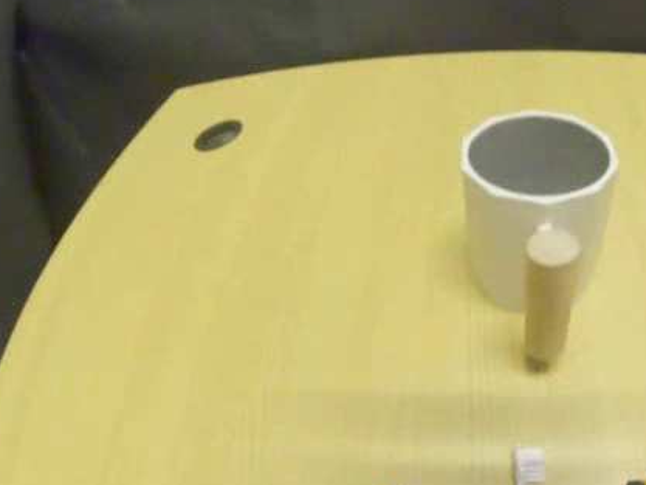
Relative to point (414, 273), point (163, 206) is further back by 5.7 in.
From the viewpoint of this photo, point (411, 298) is 12.2 in away.
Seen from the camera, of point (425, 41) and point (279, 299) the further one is point (425, 41).
